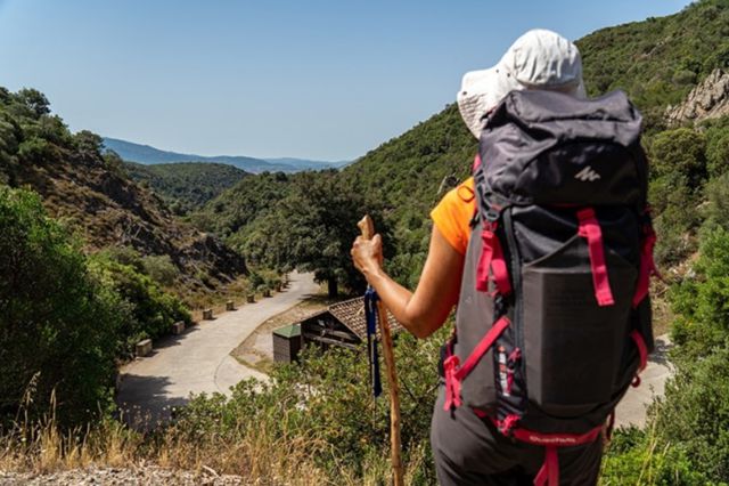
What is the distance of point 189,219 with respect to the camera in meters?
59.3

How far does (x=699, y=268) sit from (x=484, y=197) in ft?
46.7

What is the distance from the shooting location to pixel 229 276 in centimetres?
3803

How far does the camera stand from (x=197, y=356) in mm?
19625

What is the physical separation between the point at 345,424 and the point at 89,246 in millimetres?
26669

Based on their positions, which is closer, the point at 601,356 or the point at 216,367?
the point at 601,356

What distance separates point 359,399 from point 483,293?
19.9ft

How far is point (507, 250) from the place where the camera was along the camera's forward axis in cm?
130

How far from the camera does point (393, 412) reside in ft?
7.69

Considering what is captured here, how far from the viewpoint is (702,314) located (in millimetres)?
11508

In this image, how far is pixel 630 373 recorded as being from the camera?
4.52 ft

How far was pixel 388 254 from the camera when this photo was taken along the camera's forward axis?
97.2 ft

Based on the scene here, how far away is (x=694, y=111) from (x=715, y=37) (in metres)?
14.5

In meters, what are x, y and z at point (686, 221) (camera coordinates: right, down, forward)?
(14.98, -0.98, 23.84)

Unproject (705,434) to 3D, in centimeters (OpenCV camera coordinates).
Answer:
(547, 306, 822)

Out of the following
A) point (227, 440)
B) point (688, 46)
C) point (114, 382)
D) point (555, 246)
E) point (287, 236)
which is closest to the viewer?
point (555, 246)

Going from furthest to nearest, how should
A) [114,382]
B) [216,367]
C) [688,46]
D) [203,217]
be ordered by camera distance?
1. [203,217]
2. [688,46]
3. [216,367]
4. [114,382]

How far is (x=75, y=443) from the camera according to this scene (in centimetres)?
413

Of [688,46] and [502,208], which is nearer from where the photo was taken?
[502,208]

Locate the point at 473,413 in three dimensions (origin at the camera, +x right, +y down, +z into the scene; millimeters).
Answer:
(326, 511, 1536)

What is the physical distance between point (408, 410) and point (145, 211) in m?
36.8

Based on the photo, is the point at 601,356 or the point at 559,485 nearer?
the point at 601,356

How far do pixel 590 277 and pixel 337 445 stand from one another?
625 centimetres
